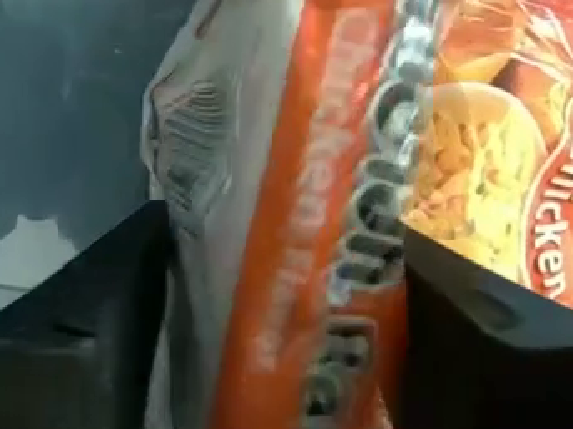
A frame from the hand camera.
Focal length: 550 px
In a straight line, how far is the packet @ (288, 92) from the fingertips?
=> 45 mm
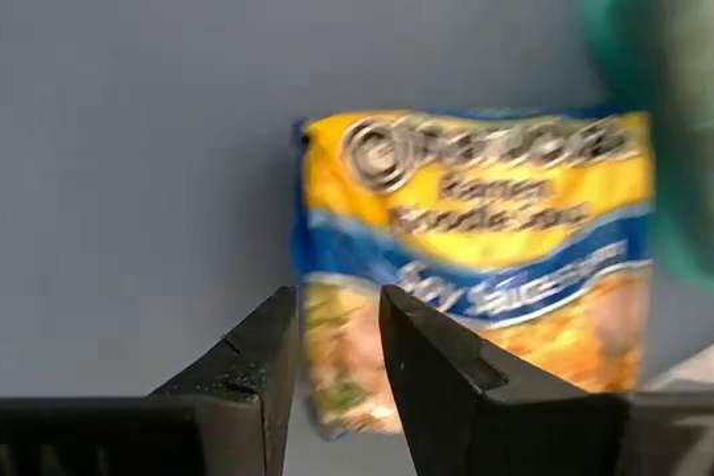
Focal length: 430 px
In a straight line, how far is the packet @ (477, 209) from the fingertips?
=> 53 mm
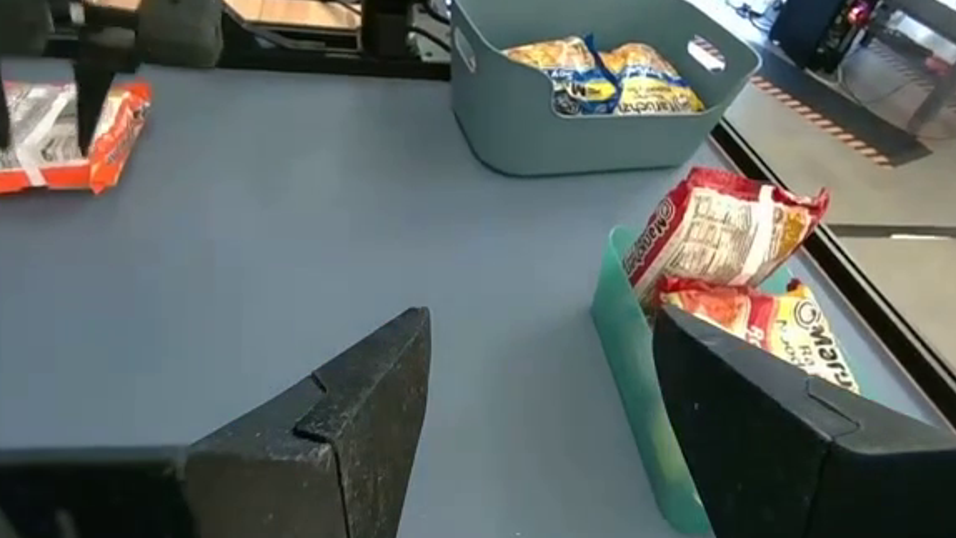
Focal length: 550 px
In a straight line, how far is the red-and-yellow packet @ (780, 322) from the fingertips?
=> 261 mm
